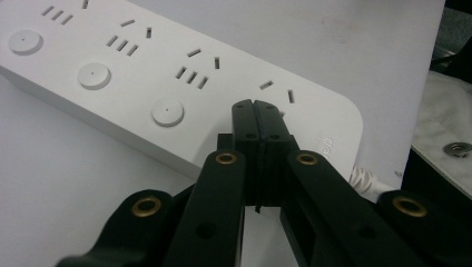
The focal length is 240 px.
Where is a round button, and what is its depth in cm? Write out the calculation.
Pixel: (94, 73)
Endpoints: (80, 83), (108, 69)
Span in pixels = √((108 - 80)² + (83 - 69)²) = 31 px
Actual span ≈ 1.4 cm
Depth = focal length × actual span / span in pixels = 240 × 1.4 / 31 = 10.8 cm
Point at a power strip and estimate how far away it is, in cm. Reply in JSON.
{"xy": [143, 77], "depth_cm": 12.1}
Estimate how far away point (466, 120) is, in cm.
22.0
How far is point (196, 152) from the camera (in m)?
0.11
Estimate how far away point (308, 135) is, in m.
0.12
